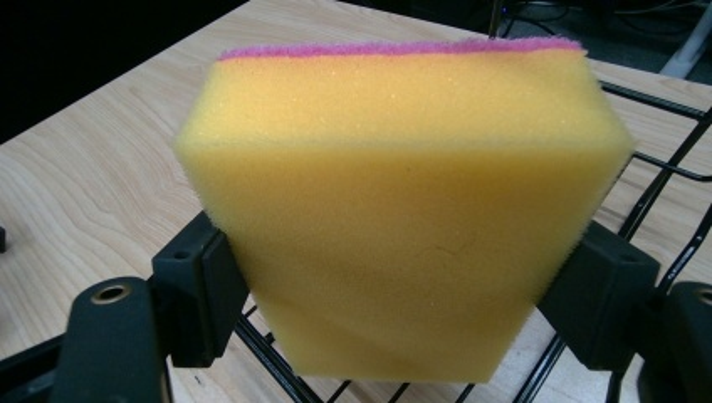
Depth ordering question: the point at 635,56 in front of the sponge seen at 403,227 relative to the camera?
No

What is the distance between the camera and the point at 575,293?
0.070 metres

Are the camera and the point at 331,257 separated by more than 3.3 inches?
No

